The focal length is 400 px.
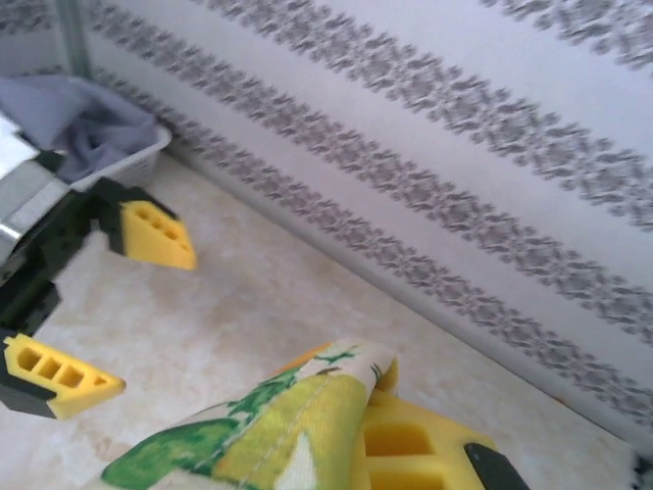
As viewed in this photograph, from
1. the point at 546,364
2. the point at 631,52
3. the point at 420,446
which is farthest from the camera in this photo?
the point at 546,364

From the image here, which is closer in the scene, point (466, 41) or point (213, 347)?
point (466, 41)

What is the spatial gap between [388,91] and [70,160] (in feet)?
1.562

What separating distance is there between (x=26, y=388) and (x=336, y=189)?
1.645ft

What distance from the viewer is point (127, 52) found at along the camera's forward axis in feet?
2.343

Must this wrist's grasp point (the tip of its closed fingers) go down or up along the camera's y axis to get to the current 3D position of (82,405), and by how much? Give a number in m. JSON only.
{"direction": "down", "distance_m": 0.053}

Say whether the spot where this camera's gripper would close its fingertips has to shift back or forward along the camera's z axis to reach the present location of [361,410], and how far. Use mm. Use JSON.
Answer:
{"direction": "back", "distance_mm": 21}

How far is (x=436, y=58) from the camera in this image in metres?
0.464

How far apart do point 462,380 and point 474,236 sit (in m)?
0.226

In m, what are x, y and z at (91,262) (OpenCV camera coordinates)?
(-0.356, 0.020, 0.602)

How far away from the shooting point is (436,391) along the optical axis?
592mm

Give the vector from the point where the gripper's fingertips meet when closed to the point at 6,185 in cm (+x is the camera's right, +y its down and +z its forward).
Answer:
(-15.1, -6.5, 9.3)

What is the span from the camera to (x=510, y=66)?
430 mm

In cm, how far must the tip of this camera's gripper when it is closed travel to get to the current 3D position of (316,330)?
53.0

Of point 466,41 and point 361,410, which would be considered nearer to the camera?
point 361,410

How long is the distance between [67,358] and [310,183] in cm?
49.1

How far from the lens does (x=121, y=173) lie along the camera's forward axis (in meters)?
0.623

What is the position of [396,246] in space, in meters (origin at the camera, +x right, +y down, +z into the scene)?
(0.112, -0.004, 0.647)

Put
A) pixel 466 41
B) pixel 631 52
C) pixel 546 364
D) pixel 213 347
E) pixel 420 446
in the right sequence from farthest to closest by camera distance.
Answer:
1. pixel 546 364
2. pixel 213 347
3. pixel 466 41
4. pixel 631 52
5. pixel 420 446

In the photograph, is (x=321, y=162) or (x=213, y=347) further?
(x=321, y=162)

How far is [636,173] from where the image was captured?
1.390 ft

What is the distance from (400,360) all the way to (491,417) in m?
0.152

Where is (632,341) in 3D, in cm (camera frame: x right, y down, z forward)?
(40.7, 12.3, 52.9)

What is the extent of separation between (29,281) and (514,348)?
2.089ft

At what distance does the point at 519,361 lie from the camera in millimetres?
645

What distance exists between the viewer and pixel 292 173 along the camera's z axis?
674mm

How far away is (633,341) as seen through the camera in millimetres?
528
